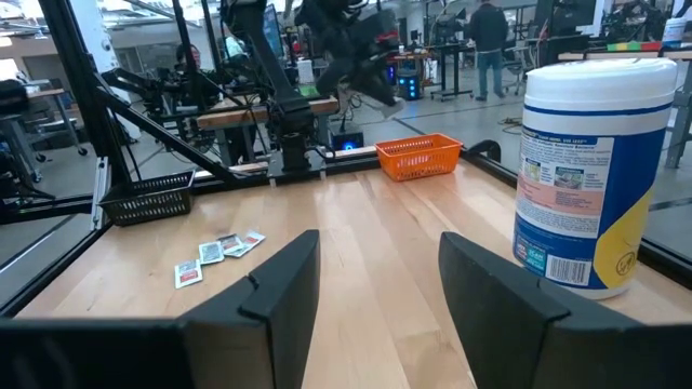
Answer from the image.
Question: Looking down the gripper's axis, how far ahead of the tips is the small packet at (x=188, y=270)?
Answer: 29.6 centimeters

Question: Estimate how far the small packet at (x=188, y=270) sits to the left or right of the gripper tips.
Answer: left: 21.6 centimeters

